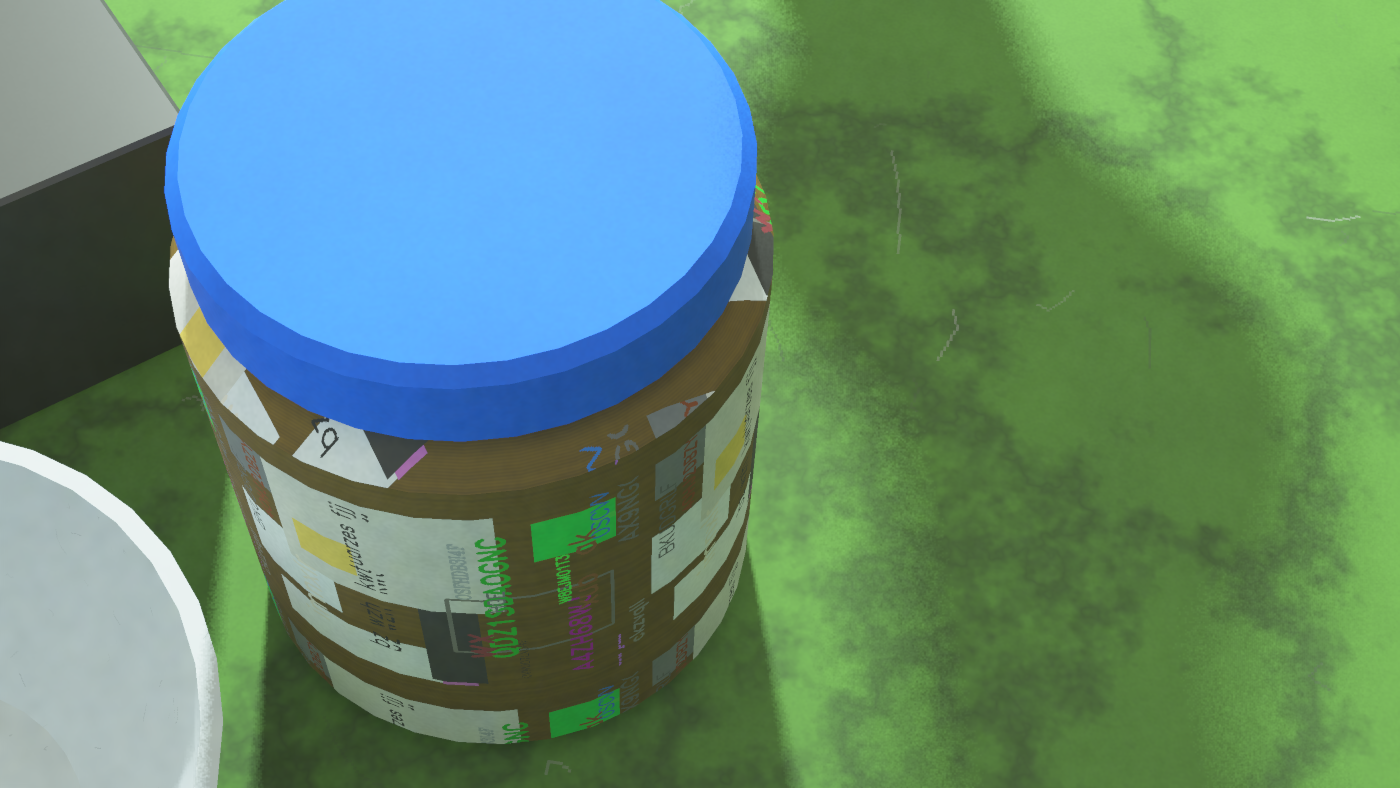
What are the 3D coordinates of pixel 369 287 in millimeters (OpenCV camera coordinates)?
(-39, -13, 212)

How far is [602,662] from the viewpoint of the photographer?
0.266 meters

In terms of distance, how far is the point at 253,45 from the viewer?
234mm

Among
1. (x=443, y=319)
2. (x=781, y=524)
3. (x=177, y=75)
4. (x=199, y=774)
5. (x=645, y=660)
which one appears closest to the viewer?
(x=443, y=319)

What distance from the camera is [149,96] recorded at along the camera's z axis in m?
0.294

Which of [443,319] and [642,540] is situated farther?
[642,540]

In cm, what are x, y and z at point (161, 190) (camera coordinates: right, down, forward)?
(-9.0, -3.4, 29.9)

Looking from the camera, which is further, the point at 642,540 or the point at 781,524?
the point at 781,524

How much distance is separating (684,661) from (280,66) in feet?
0.374

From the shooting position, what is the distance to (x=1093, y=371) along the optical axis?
33.2 cm

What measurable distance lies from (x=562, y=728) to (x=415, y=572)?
0.054 meters

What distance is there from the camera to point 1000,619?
0.990 ft

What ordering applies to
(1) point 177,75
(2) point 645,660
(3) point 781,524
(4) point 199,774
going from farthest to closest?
1. (1) point 177,75
2. (3) point 781,524
3. (2) point 645,660
4. (4) point 199,774

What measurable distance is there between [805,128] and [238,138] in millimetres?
164

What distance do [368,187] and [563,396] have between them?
0.121 feet

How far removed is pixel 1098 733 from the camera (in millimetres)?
290

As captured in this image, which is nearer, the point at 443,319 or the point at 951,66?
the point at 443,319

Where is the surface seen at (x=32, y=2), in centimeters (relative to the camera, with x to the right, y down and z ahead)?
(-11.5, -6.7, 30.6)

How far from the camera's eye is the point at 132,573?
10.48 inches

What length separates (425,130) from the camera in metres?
0.227

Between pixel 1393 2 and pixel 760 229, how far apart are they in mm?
218

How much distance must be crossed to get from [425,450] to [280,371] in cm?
2.0

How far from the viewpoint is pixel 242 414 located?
0.224m
